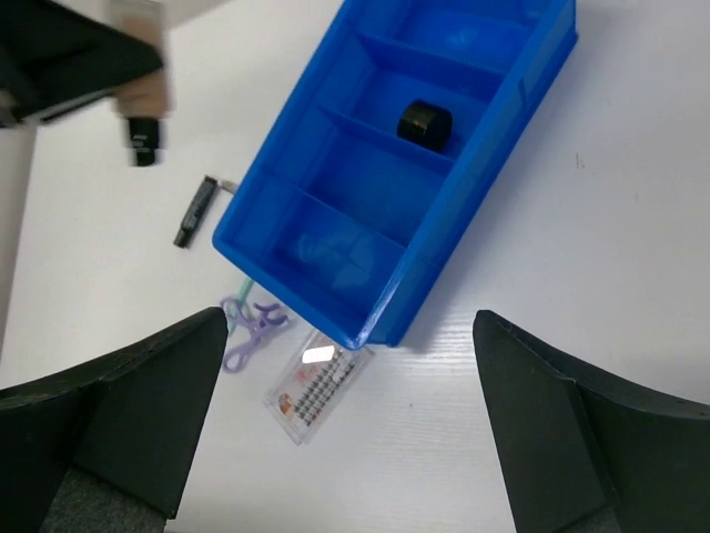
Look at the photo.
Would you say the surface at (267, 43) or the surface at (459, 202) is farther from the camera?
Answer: surface at (267, 43)
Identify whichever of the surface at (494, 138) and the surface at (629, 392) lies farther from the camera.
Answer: surface at (494, 138)
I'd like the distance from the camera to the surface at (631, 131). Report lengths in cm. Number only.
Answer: 35.9
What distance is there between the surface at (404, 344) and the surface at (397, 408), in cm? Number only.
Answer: 5.8
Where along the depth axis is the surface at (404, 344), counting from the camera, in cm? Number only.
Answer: 40.7
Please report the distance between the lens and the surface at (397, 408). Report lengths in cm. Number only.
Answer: 39.8
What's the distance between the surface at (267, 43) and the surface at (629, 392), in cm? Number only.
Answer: 61.1
